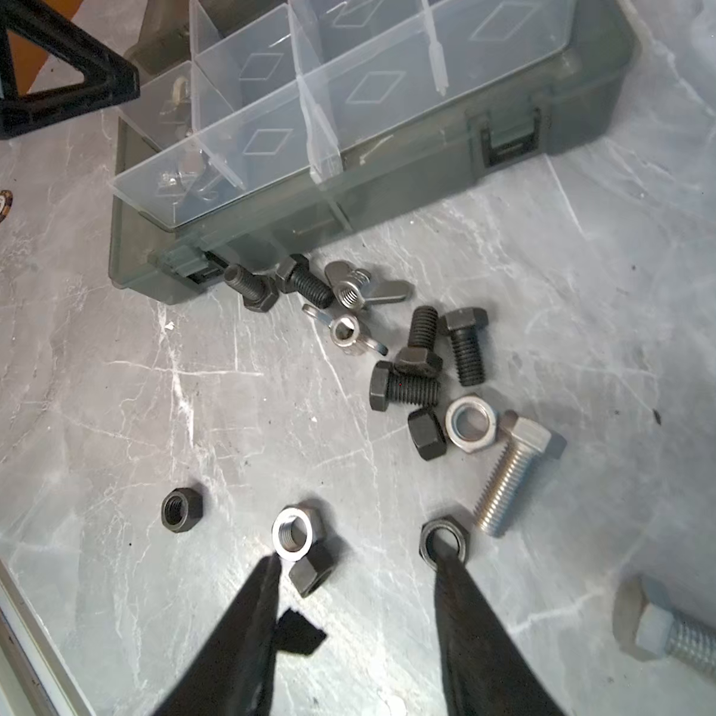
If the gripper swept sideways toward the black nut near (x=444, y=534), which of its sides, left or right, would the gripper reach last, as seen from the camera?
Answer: right
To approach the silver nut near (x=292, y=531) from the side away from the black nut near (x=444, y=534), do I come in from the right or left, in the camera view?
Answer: left
